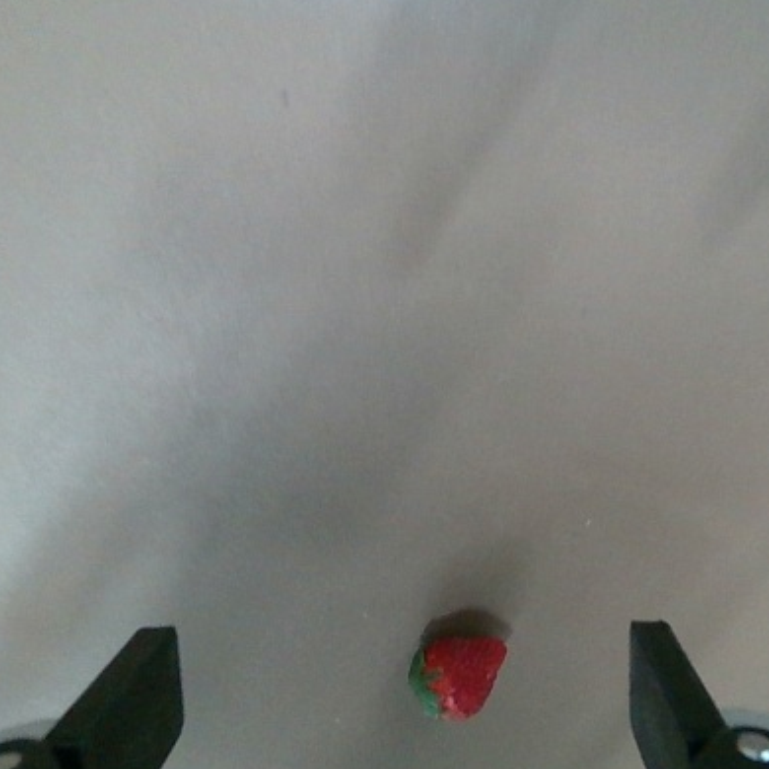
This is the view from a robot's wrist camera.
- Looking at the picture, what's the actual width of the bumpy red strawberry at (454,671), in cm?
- 3.2 cm
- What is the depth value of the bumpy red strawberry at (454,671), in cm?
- 28.6 cm
